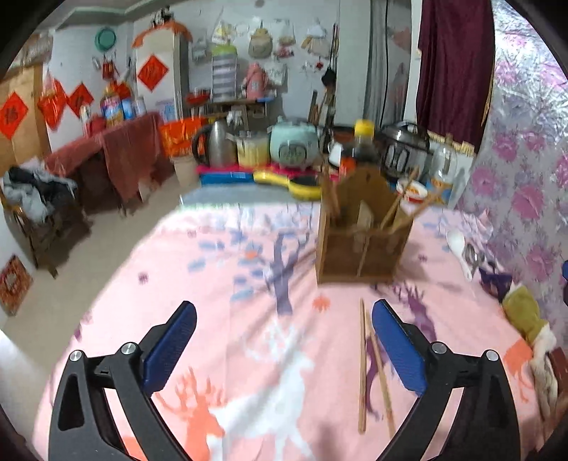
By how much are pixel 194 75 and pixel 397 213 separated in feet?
8.531

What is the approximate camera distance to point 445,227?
54.8 cm

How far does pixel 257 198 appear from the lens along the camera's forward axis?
70.0 cm

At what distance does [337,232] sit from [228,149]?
0.804 meters

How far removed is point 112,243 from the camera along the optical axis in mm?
1231

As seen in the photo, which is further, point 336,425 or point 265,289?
point 265,289

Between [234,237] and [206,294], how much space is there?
174 millimetres

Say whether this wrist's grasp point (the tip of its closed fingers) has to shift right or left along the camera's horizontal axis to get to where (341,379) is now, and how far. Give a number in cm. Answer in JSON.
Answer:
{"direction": "right", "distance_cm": 7.2}

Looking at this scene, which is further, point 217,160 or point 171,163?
point 171,163

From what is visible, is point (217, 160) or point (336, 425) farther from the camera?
point (217, 160)

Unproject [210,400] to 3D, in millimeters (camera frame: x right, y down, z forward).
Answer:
(-87, 187, 195)

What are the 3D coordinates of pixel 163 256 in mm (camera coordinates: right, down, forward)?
(-260, 33, 415)

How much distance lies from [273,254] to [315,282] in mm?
104

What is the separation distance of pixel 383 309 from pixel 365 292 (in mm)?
280

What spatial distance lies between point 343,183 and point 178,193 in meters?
1.836

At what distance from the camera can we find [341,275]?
1.186ft

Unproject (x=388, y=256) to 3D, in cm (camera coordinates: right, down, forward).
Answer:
(17.6, 2.6, 34.0)

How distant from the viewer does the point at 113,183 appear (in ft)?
3.832

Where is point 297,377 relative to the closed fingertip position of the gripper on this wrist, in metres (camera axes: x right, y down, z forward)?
(0.015, 0.134, 0.102)

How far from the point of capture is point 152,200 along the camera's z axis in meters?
1.704

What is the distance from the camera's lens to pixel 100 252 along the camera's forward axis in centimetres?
115.6

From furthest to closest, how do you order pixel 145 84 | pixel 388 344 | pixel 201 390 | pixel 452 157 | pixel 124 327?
pixel 145 84
pixel 452 157
pixel 124 327
pixel 201 390
pixel 388 344

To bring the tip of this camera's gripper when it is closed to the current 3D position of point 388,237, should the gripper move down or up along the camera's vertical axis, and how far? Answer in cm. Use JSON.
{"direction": "up", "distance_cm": 4.1}

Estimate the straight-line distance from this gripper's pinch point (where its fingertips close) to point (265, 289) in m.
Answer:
0.230

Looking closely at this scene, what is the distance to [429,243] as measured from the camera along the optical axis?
1.585 feet

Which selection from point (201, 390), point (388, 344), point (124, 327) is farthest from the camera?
point (124, 327)

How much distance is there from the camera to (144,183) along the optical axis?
1.613 meters
